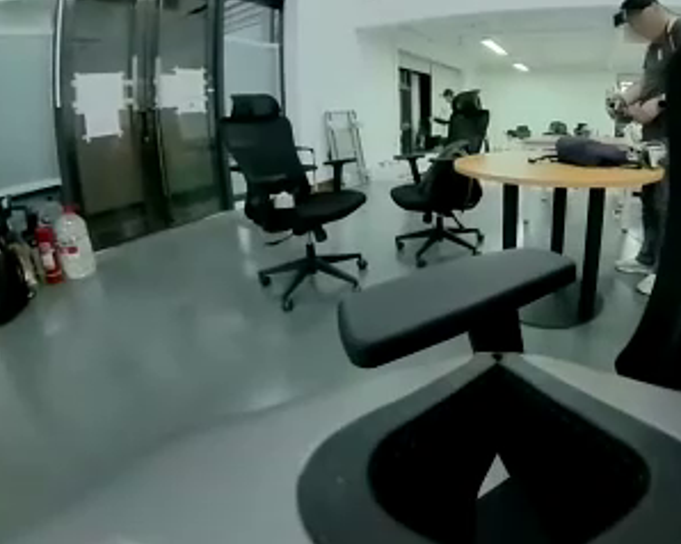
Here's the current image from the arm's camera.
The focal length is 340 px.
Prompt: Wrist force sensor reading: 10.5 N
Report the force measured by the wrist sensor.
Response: The wrist sensor measures a force of 10.5 N.

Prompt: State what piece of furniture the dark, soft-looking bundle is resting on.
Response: The dark bundle is resting on the round wooden-topped table.

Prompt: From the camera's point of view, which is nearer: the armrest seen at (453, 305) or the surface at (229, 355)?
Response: the armrest seen at (453, 305)

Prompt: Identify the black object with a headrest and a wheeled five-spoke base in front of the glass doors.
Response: It is a black office swivel chair.

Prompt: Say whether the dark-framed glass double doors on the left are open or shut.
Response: Shut

